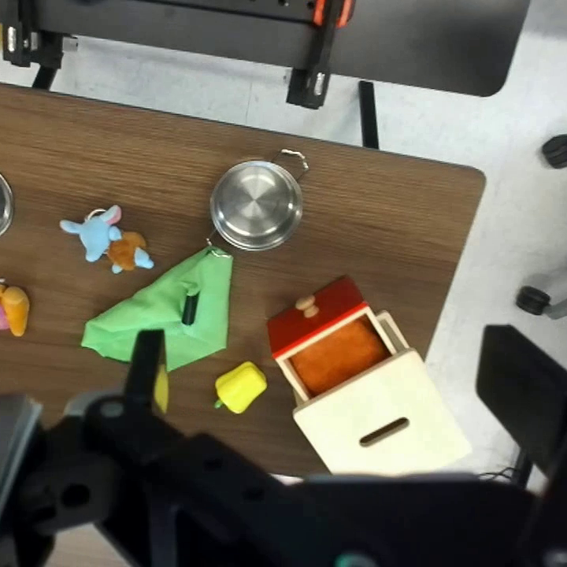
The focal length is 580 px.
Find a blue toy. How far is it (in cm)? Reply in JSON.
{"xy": [95, 233], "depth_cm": 64.3}
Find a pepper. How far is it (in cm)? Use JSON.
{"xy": [240, 388], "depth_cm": 71.9}
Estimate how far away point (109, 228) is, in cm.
64.4
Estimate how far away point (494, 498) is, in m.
0.09
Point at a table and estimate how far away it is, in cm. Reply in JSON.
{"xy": [369, 229], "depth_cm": 66.6}
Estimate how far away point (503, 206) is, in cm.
128.7
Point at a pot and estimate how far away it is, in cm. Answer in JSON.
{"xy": [256, 205], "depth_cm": 65.4}
